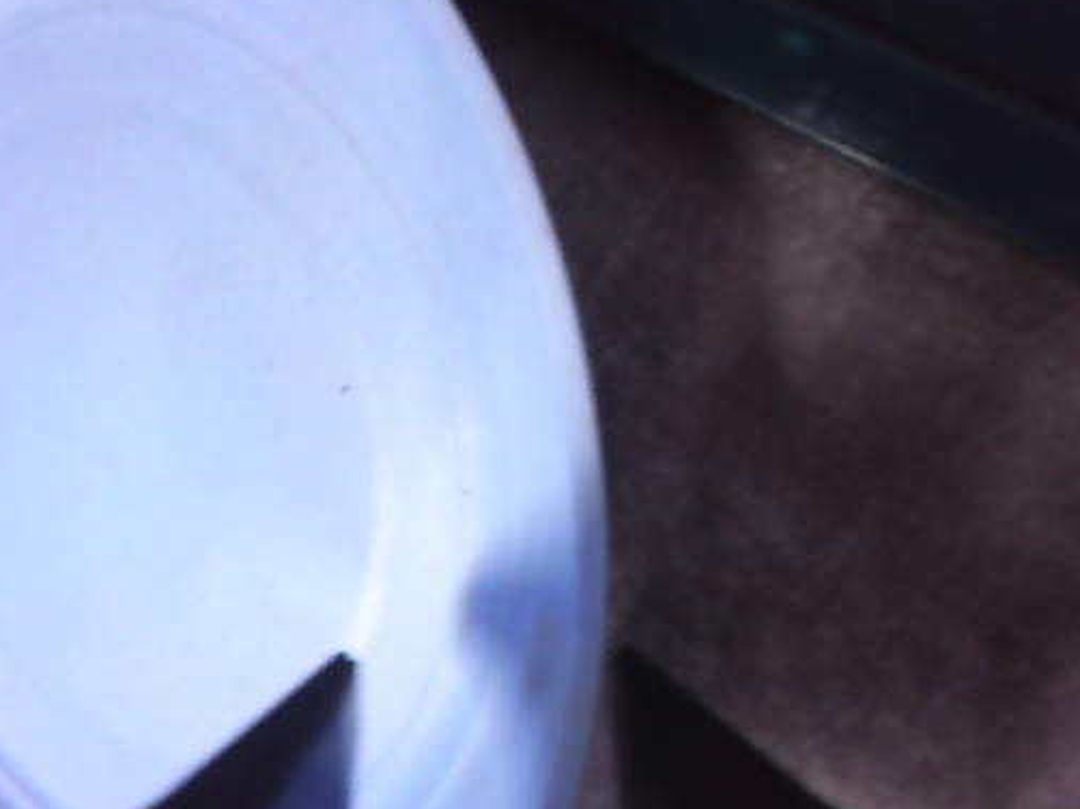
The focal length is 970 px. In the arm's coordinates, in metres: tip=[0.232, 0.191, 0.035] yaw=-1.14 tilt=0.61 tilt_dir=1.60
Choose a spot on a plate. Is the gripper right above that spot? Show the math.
Plate: pixel (183, 375)
Where the gripper would land: (521, 661)
Offset right in the picture ~ -0.062 m
Offset up in the picture ~ 0.035 m
Picture right, in the arm's axes = (cos(yaw), sin(yaw)) = (cos(-1.14), sin(-1.14)) = (0.418, -0.909)
Picture up, in the arm's axes = (-sin(yaw), cos(yaw)) = (0.909, 0.418)
Move = offset right * picture right + offset up * picture up = -0.062 * (0.418, -0.909) + 0.035 * (0.909, 0.418) = (0.006, 0.071) m
Target = tip + move = (0.232, 0.191) + (0.006, 0.071) = (0.238, 0.262) m
Length of the move = sqrt(0.006**2 + 0.071**2) = 0.071 m
Lined up (within 0.02 m)? 0.071 >= 0.02, so no
